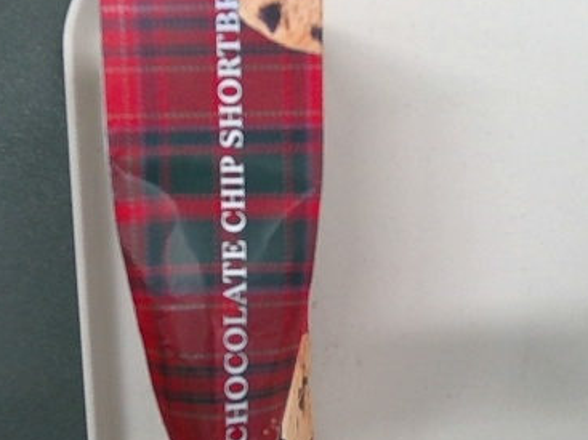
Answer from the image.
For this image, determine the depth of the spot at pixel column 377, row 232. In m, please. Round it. It's 0.21 m away.
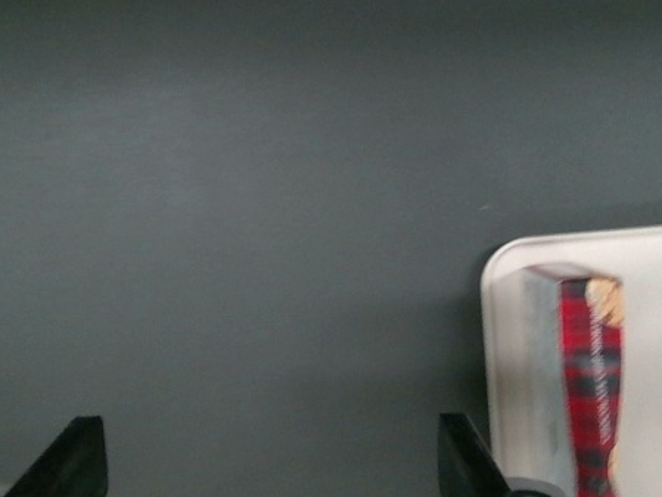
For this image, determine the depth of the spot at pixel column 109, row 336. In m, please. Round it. It's 0.44 m away.
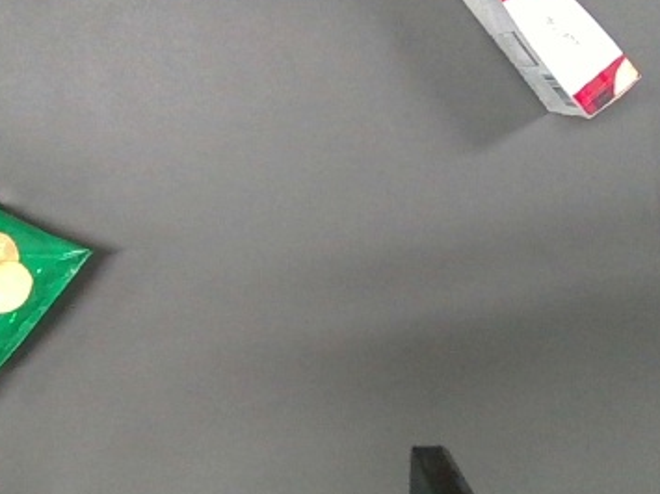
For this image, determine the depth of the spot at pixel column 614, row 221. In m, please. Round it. It's 0.58 m away.
